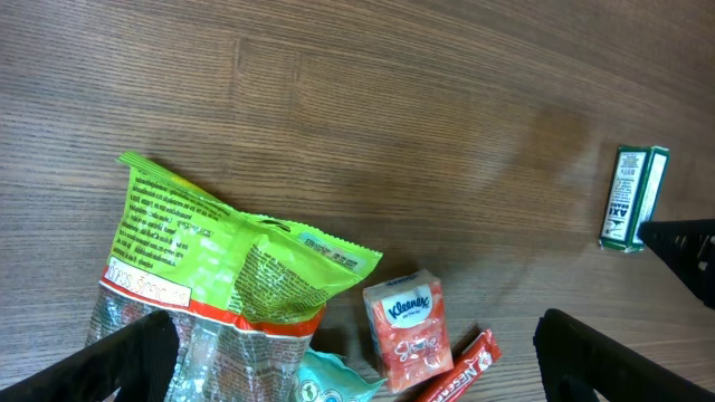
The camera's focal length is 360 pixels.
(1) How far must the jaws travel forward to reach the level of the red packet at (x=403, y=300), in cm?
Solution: about 11.8 centimeters
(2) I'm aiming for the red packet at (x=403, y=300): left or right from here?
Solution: right
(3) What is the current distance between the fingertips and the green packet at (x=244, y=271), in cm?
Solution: about 10.8 centimeters
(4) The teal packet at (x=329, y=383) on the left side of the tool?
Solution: yes
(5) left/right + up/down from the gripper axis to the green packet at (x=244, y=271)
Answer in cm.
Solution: 5.8 centimeters to the left, then 4.2 centimeters down
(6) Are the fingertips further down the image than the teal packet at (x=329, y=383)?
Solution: no
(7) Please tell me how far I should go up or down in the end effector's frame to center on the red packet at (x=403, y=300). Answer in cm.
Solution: 9.4 centimeters down
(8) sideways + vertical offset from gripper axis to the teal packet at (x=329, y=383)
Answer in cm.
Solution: 1.8 centimeters to the left, then 13.4 centimeters down
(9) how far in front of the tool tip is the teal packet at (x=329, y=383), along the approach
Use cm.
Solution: about 8.6 centimeters
